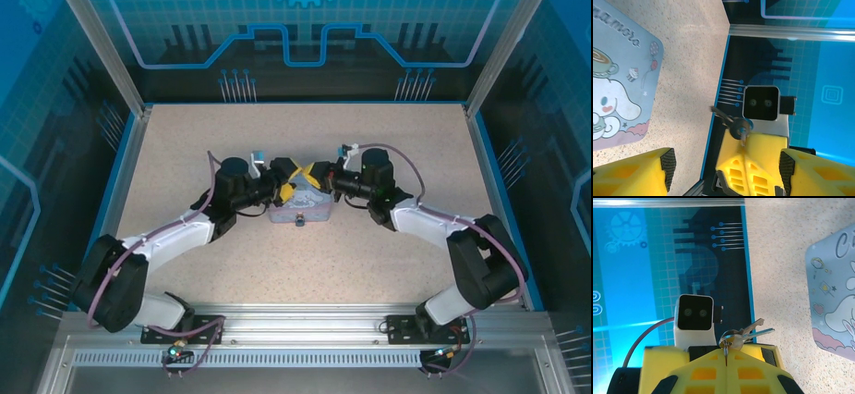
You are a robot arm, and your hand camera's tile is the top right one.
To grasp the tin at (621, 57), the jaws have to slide left.
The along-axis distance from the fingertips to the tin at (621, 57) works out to 8.3 centimeters.
